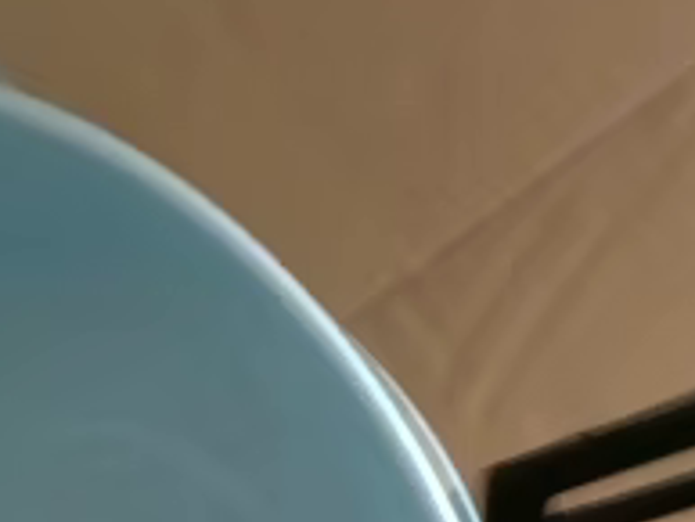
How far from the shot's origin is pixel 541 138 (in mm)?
714

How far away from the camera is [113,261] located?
0.123 meters

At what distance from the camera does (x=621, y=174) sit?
0.713 meters

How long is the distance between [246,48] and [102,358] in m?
0.615

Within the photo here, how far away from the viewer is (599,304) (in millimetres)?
733

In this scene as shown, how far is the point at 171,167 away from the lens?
2.458ft

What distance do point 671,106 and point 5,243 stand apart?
24.60 inches

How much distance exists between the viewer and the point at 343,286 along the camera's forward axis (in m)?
0.753

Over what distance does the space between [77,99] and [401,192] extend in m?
0.206

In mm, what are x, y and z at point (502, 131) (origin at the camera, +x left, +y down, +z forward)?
(-97, -80, 716)

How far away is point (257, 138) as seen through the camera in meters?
0.738

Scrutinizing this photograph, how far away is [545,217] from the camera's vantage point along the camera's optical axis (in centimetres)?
72.6

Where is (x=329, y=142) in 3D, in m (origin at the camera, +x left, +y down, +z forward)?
(0.009, -0.074, 0.733)

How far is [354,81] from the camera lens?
2.367 feet

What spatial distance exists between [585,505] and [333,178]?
0.519 meters

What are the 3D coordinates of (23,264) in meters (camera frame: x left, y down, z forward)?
(0.033, 0.000, 0.126)

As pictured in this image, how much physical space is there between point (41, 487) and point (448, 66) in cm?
60.1

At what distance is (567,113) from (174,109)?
9.48 inches
